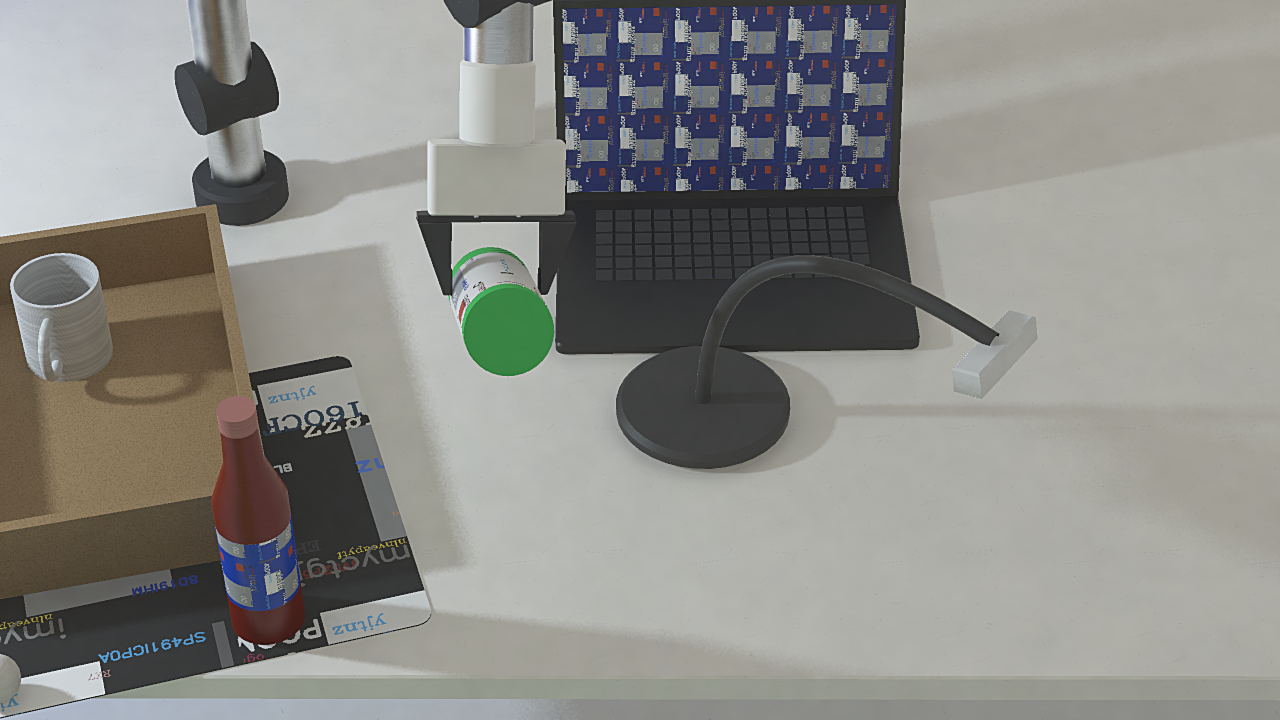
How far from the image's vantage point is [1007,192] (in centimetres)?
244.3

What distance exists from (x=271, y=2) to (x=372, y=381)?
66.8 cm

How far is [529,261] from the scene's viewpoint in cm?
236.5

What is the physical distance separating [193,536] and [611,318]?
18.28 inches

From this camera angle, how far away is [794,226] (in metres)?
2.382

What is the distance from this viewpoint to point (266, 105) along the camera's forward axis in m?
2.352

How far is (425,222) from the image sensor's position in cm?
192.7

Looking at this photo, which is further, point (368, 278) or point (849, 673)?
point (368, 278)

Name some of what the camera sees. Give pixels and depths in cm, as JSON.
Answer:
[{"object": "mug", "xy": [62, 317], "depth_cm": 218.0}]

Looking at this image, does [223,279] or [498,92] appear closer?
[498,92]

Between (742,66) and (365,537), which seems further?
(742,66)

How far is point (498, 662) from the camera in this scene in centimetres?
196.8

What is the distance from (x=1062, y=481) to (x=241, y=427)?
2.387ft

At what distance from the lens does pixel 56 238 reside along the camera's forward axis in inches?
89.72

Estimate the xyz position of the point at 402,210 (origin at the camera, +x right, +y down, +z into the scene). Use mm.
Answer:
(-237, -149, 2428)

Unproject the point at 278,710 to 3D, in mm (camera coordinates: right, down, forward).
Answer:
(-415, 403, 2795)

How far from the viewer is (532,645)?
1.982 meters

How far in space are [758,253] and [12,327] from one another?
0.711m
